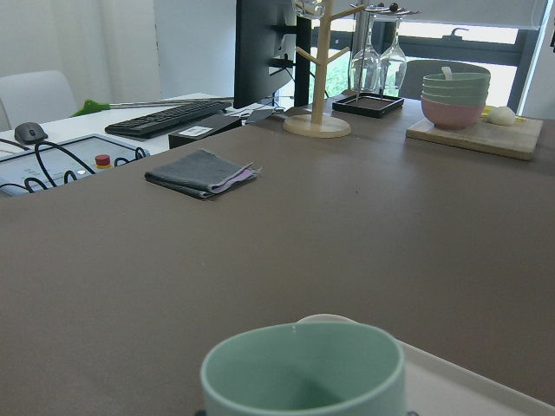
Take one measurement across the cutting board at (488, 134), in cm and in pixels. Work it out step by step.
True size ≈ 24.9 cm
Edges: (411, 126), (537, 140)
Size in the image = √((537 − 411)² + (140 − 126)²) = 127 px
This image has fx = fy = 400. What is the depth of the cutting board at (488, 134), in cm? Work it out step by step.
Distance = focal length × true size / size in the image = 400 × 24.9 / 127 = 78.4 cm
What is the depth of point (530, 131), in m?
0.88
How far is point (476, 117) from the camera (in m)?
0.85
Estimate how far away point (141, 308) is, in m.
0.34
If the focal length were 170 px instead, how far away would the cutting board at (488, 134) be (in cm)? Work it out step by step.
Distance = focal length × true size / size in the image = 170 × 24.9 / 127 = 33.3 cm
